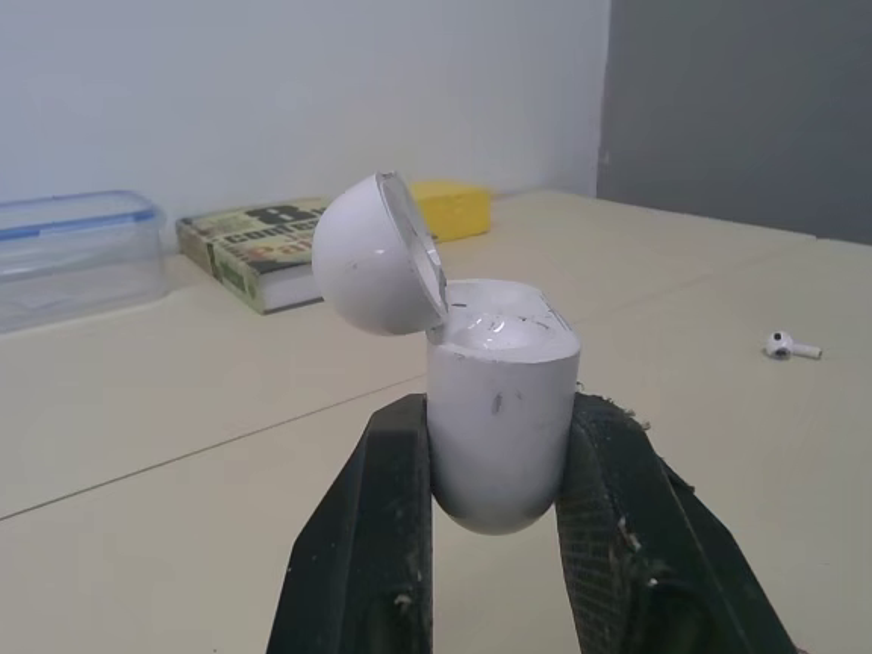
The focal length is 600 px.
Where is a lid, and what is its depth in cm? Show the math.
Location: (376, 264)
Opposite edges: (347, 190), (404, 334)
Span in the image = sqrt((404 - 347)^2 + (334 - 190)^2) = 155 px
True span ≈ 2.0 cm
Distance = focal length * true span / span in the image = 600 * 2.0 / 155 = 7.7 cm
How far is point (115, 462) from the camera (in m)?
0.278
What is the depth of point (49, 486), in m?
0.260
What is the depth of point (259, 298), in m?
0.446
